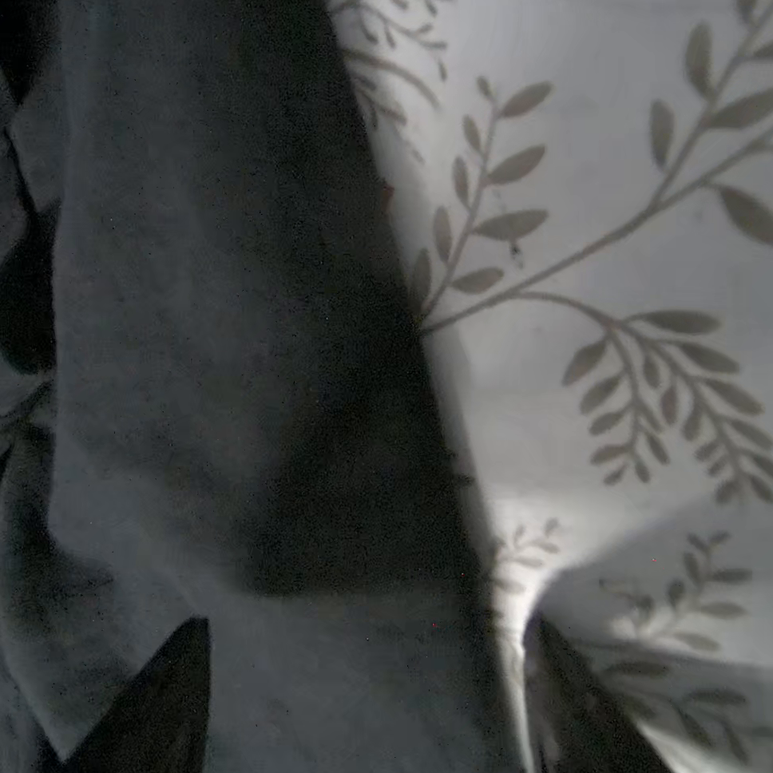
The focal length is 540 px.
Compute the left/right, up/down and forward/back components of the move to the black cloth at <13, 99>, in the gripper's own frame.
left 7.2 cm, up 8.0 cm and forward 6.2 cm
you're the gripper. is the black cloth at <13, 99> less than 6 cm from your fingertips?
no
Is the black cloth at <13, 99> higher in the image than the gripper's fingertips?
yes
